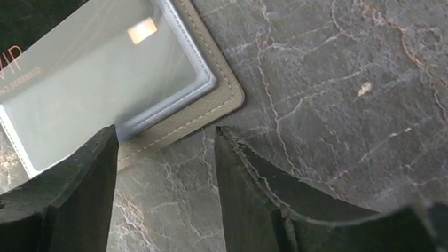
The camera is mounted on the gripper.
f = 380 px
Along the tool axis, the black VIP card at (0, 19) sits beyond the tool tip by 4.2 centimetres.
The left/right displacement of the black VIP card at (0, 19) relative to the tool tip is 6.8 centimetres left.
